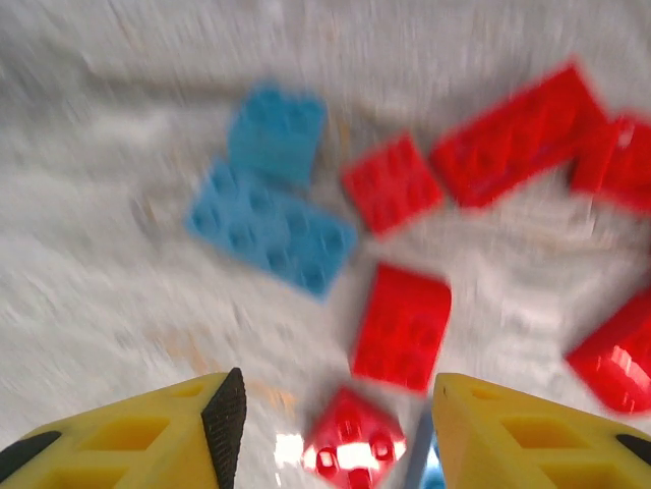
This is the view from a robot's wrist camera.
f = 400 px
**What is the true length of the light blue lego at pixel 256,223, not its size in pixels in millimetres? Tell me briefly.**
Probably 62 mm.

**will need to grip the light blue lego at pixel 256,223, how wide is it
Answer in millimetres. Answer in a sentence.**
That'd be about 30 mm.

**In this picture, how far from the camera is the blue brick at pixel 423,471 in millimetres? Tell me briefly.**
166 mm from the camera.

